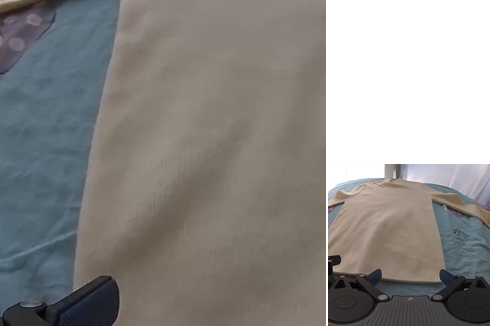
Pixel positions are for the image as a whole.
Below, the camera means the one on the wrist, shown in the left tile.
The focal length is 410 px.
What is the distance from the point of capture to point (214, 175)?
22.3cm

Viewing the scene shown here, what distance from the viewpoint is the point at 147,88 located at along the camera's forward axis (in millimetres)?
268

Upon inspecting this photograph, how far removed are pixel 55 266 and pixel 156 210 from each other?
0.210 feet

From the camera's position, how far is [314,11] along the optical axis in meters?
0.292

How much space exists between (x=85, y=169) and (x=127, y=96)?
2.23 inches

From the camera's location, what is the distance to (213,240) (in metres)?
0.202

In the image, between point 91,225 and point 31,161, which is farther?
point 31,161

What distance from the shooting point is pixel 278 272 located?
187 millimetres

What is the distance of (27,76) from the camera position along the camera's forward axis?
311 millimetres

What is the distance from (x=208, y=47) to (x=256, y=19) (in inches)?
1.89

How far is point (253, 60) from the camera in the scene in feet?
0.881

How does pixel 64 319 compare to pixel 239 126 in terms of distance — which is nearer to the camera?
pixel 64 319

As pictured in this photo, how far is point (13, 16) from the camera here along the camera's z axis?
0.366 metres

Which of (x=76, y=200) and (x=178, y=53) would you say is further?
(x=178, y=53)

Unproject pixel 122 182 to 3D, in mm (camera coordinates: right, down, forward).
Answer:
(-23, 11, 230)

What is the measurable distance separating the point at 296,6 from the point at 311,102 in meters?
0.106

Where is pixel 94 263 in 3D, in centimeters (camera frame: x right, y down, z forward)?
(-3.6, 5.0, 20.3)
